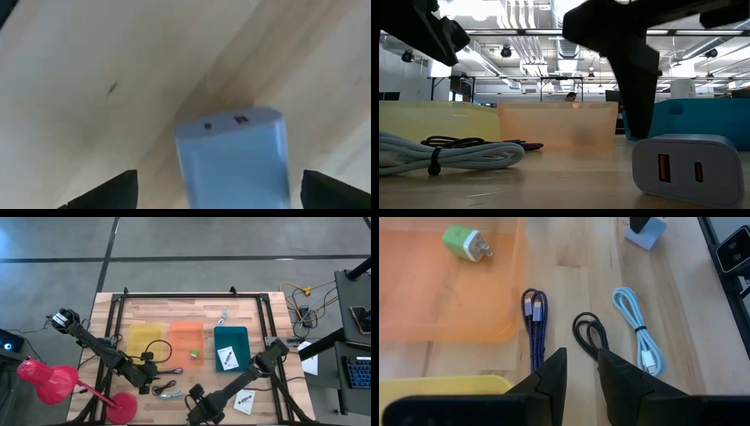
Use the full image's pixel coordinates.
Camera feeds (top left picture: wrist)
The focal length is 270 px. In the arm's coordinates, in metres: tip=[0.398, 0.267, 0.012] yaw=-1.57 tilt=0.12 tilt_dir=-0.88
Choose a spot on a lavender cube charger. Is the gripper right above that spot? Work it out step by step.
Lavender cube charger: pixel (236, 172)
Spot straight below the gripper: (226, 185)
Error right in the picture ≈ 0.003 m
Error up in the picture ≈ 0.008 m
Picture right, in the arm's axes = (cos(yaw), sin(yaw)) = (cos(-1.57), sin(-1.57)) = (0.001, -1.000)
Picture up, in the arm's axes = (-sin(yaw), cos(yaw)) = (1.000, 0.001)
Move = error right × picture right + error up × picture up = 0.003 × (0.001, -1.000) + 0.008 × (1.000, 0.001) = (0.008, -0.003) m
Target = tip + move = (0.398, 0.267) + (0.008, -0.003) = (0.406, 0.264) m
Length of the move = √(0.008² + (-0.003)²) = 0.009 m
Lined up (within 0.02 m)? 0.009 < 0.02, so yes
